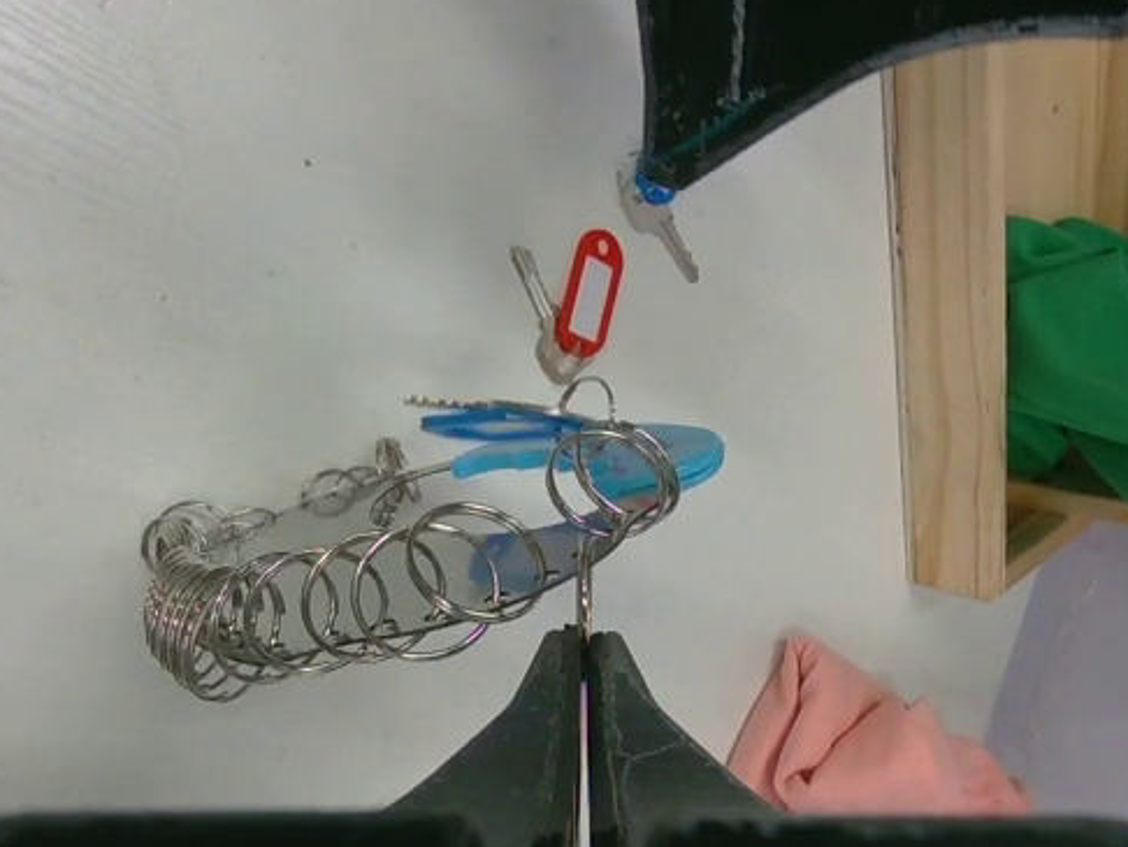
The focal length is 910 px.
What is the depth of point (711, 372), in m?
0.392
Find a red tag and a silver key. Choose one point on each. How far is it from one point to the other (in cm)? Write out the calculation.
Red tag: pixel (595, 270), depth: about 33.8 cm
Silver key: pixel (648, 216), depth: about 35.2 cm
Difference in the image plane: about 3.3 cm
Depth difference = 35.2 - 33.8 = 1.4 cm
Distance = sqrt(difference in the image plane^2 + depth difference^2) = sqrt(3.3^2 + 1.4^2) = 3.6 cm
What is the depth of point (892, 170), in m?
0.442
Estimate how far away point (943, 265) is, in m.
0.441
